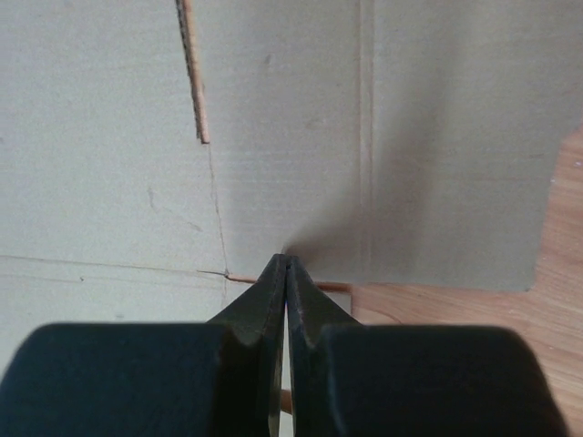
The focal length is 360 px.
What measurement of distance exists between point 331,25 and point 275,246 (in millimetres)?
88

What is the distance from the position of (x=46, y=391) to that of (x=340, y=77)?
120mm

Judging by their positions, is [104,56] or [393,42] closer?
[393,42]

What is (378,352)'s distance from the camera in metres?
0.032

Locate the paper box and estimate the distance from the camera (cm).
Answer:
(110, 137), 15.7 cm

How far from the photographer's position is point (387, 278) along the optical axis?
0.479 feet

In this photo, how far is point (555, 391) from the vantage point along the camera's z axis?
14.3 cm

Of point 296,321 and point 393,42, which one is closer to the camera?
point 296,321

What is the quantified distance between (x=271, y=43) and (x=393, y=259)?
0.094 m

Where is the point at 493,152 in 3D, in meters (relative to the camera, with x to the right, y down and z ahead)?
(0.070, -0.022, 0.120)

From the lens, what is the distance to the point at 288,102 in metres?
0.132

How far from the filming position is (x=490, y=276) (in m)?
0.134

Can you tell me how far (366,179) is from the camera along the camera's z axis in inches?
5.31

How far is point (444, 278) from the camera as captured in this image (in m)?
0.139

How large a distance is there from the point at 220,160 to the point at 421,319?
107 millimetres

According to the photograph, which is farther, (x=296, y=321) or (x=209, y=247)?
(x=209, y=247)

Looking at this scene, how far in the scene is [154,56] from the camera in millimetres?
139

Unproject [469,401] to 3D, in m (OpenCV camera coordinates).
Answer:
(0.015, 0.016, 0.030)
